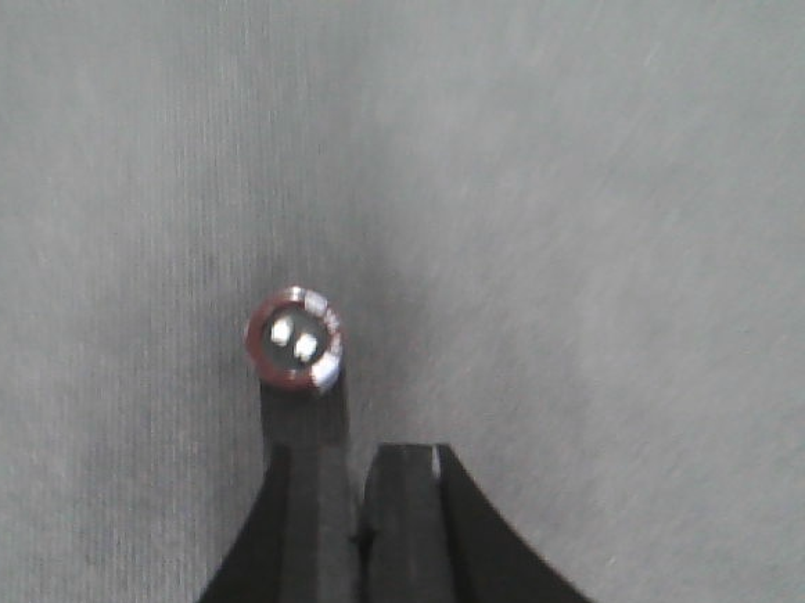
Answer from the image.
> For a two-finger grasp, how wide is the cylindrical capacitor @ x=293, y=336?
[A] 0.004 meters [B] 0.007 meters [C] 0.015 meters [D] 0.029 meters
[D]
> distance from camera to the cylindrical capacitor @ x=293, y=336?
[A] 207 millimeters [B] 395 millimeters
[A]
